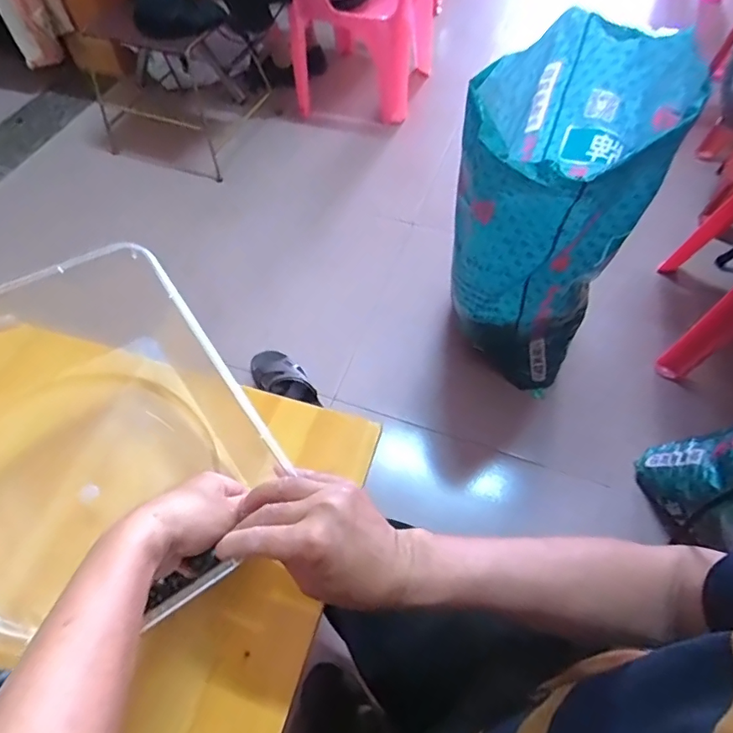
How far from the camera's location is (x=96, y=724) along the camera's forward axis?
0.250 meters

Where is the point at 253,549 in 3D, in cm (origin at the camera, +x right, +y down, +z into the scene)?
(-7.9, 12.9, 35.7)

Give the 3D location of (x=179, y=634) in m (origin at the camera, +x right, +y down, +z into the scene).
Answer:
(-0.163, 0.234, 0.444)

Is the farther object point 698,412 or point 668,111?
point 698,412

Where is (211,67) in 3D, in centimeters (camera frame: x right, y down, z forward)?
(-51.5, -99.5, 167.3)

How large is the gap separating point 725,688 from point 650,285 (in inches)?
48.48

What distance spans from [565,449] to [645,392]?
1.043 ft

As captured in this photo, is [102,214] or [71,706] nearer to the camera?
[71,706]

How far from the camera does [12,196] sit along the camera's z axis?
159.9 centimetres

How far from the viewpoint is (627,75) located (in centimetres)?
81.2

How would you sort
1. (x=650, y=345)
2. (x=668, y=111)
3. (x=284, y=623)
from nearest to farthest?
(x=284, y=623)
(x=668, y=111)
(x=650, y=345)

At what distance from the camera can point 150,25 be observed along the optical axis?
1.402 metres

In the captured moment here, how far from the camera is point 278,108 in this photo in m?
1.875

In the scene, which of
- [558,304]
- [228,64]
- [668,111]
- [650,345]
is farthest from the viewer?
[228,64]

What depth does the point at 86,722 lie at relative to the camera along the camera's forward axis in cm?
24.7

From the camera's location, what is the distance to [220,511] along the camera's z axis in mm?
404

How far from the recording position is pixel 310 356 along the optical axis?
73.36 inches

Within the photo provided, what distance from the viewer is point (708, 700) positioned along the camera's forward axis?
0.917 ft

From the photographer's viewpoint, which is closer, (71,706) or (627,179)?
(71,706)

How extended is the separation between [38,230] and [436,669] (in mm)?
1802

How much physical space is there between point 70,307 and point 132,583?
1.202m

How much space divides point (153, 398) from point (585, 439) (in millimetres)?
1484

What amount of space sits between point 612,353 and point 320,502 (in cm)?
136.5
